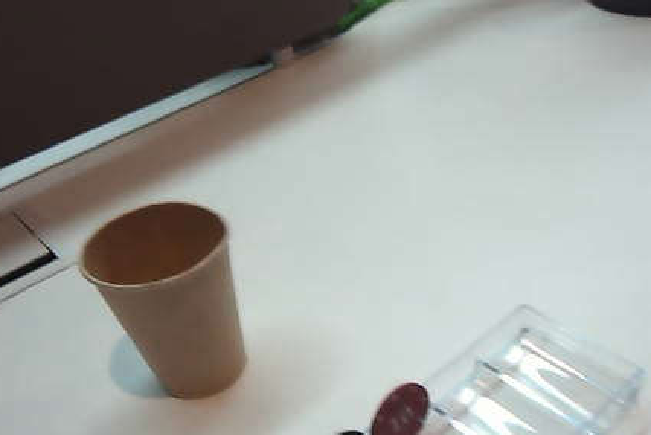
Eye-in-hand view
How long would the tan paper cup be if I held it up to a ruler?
approximately 4 in
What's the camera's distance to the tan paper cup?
approximately 13 in
